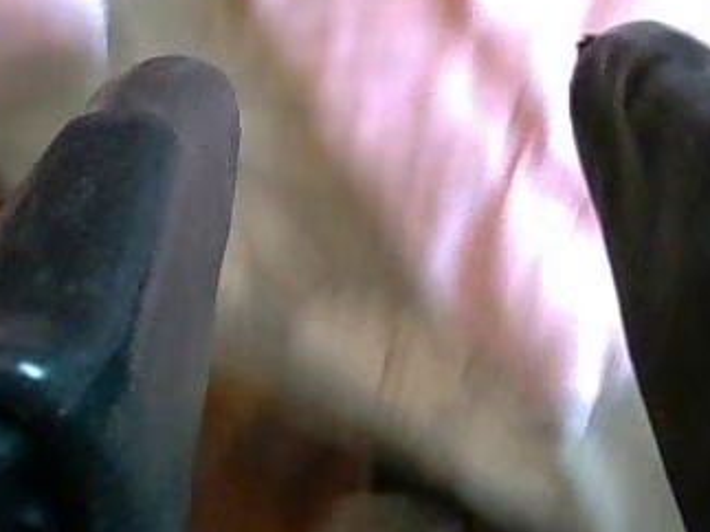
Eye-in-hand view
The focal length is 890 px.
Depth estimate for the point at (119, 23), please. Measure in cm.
25.8 cm
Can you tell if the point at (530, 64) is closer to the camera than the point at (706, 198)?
nope
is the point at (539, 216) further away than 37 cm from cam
nope
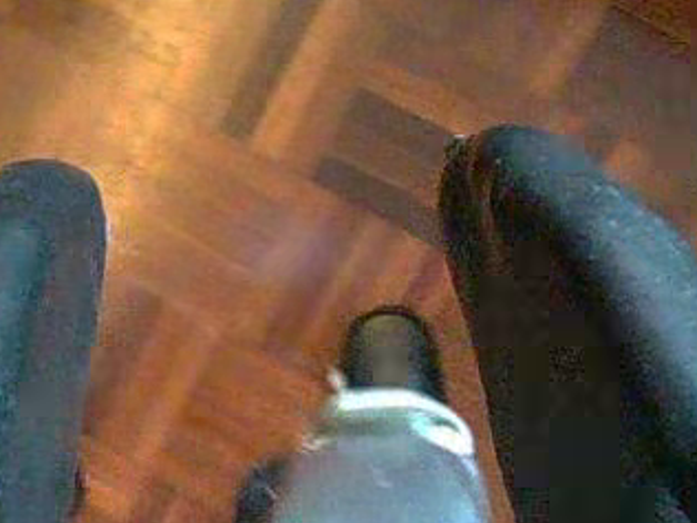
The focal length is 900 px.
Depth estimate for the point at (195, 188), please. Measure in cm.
64.5 cm
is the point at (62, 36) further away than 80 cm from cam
nope
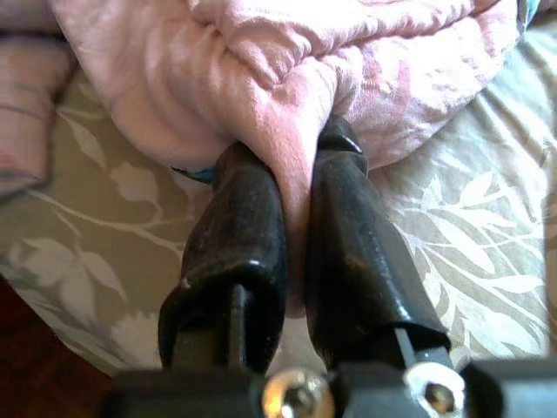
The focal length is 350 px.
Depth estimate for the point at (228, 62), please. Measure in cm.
8.1 cm
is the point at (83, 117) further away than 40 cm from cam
nope
